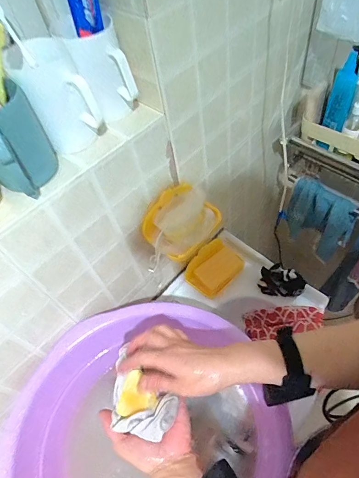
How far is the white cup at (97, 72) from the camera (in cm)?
46.6
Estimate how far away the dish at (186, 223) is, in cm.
61.4
